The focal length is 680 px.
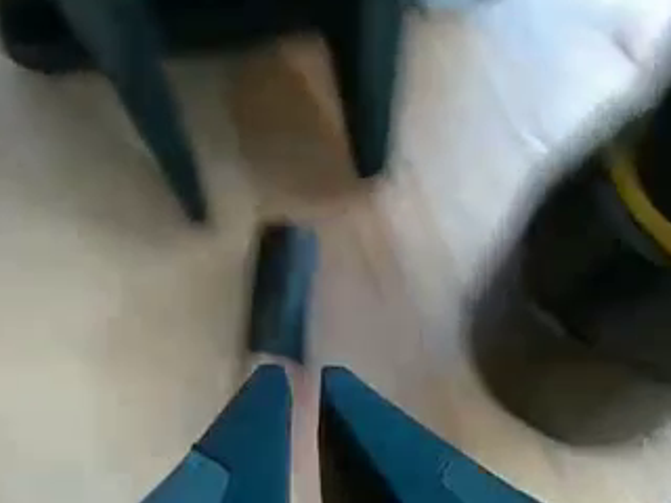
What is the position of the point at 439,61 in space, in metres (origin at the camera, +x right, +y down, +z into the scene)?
(0.030, -0.056, 0.207)

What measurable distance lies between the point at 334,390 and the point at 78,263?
8.8 centimetres

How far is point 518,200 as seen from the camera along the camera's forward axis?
179 millimetres

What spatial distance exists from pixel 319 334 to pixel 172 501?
90mm

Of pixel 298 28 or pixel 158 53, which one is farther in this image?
pixel 298 28

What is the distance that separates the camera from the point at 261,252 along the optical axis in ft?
0.51

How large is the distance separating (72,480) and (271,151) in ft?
0.31

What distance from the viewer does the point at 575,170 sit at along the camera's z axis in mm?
118

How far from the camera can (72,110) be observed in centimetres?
18.3

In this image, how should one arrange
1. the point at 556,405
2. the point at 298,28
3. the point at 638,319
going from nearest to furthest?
the point at 638,319 → the point at 556,405 → the point at 298,28

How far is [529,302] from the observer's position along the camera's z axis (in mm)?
126

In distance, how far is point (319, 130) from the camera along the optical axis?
185 millimetres

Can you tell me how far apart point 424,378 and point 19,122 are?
0.413 ft

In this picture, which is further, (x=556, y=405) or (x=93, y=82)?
(x=93, y=82)

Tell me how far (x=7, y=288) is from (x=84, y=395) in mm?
34

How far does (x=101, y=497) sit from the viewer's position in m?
0.12

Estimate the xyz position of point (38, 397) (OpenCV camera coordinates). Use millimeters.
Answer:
(-62, 31, 135)

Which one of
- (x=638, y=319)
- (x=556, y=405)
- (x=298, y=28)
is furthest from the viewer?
(x=298, y=28)

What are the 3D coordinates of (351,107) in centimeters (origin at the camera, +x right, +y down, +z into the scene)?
(0.3, -3.3, 16.0)

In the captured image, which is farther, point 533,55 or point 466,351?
point 533,55

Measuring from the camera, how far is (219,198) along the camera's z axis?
6.65 inches

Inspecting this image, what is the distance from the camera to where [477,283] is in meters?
0.16

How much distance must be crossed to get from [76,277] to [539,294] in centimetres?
10.0
